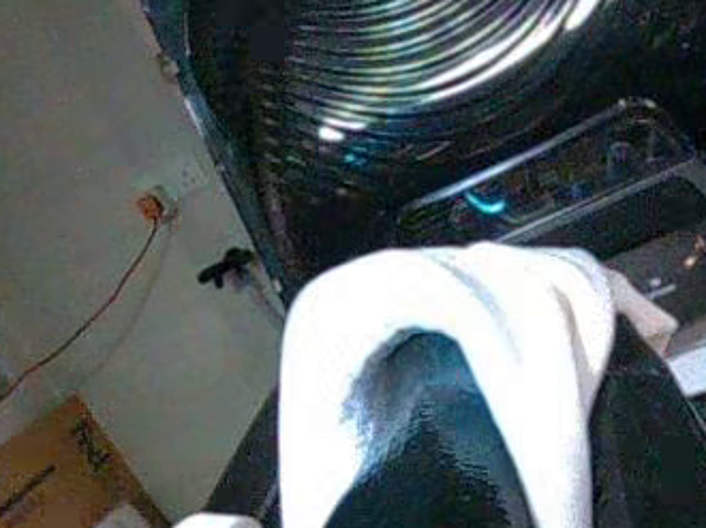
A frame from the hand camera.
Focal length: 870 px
Let me know the depth of the cloth at (x=478, y=343). Reply in plain English.
=> Close to 71mm.
Estimate the distance between the camera and the point at (x=396, y=306). Reply in plain English.
=> 78mm from the camera.
Looking at this photo, what's the depth of the point at (x=585, y=223)? Reply in plain English.
=> Around 675mm.
distance camera the point at (x=302, y=405)
Reply in plain English.
=> 82mm.
What is the depth value of the point at (x=195, y=26)? Reply in plain English.
=> 777mm, roughly.
Kindly provide the distance between the point at (x=195, y=26) and the cloth at (x=478, y=343). Reply in plain English.
=> That's roughly 752mm.
Depth reading at the point at (x=422, y=270)? Reply in plain English.
=> It's 78mm away.
Which is further off, the point at (x=285, y=253) or the point at (x=304, y=462)? Reply in plain English.
=> The point at (x=285, y=253), by depth.
